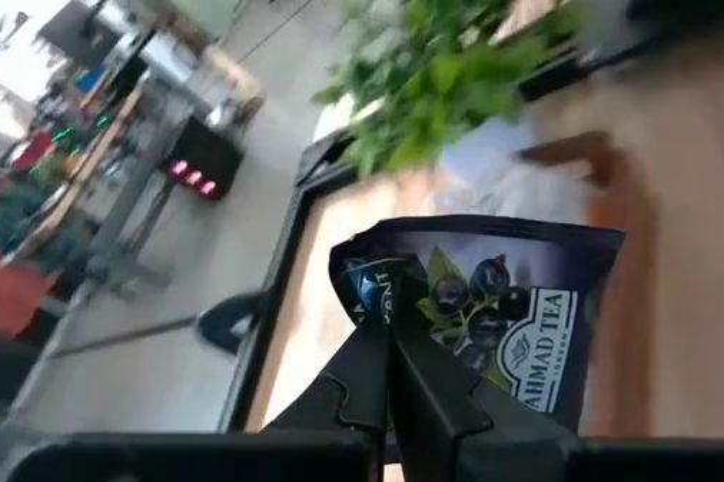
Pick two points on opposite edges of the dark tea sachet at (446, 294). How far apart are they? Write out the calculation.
Actual span ~ 6.9 cm
Endpoints: (329, 266), (593, 330)
Span in the image = sqrt((593 - 329)**2 + (330 - 266)**2) = 272 px
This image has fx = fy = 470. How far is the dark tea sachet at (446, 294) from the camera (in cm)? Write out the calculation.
Depth = focal length * actual span / span in the image = 470 * 6.9 / 272 = 11.9 cm
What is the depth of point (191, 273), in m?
3.086
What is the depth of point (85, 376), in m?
3.419
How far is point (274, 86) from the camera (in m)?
3.965
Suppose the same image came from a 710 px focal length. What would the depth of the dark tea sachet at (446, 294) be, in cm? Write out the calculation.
Depth = focal length * actual span / span in the image = 710 * 6.9 / 272 = 18.0 cm
